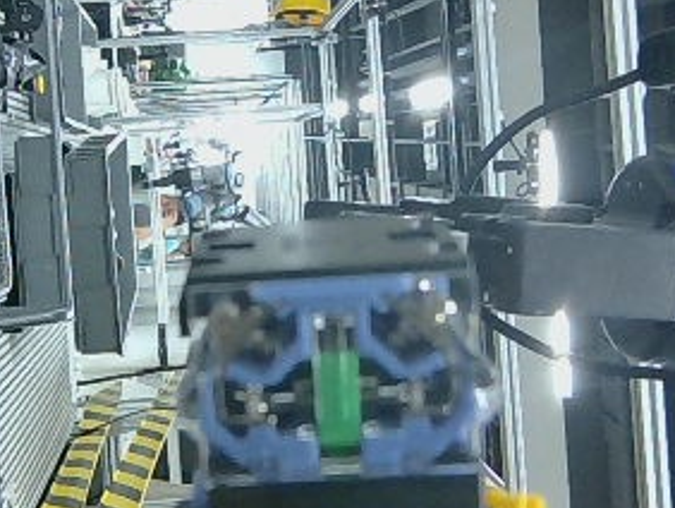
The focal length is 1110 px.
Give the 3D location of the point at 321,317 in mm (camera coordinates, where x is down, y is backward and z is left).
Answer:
(7, -129, 2)

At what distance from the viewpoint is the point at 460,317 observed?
131mm

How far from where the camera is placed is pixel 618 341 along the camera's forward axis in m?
0.373

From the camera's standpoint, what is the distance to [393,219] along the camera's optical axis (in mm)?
151

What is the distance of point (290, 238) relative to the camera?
0.145 meters

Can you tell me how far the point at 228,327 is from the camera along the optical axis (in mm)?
128

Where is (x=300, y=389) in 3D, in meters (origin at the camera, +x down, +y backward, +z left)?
(0.015, -0.129, 0.004)

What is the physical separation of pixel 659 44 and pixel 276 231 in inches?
12.81

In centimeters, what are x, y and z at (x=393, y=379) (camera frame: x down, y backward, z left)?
(1.4, -12.9, -0.6)

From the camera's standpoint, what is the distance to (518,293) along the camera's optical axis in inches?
12.70

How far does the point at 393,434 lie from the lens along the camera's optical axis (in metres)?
0.130

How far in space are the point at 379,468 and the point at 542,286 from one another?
202 mm

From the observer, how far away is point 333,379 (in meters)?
0.129

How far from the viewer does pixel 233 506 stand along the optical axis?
0.128 meters
